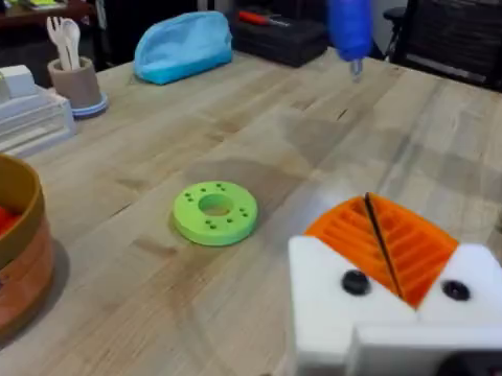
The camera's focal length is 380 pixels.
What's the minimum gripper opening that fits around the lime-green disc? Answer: 8.6 cm.
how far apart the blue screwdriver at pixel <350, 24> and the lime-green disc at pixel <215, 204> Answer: 23.0 cm.
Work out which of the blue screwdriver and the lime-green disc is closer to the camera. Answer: The blue screwdriver.
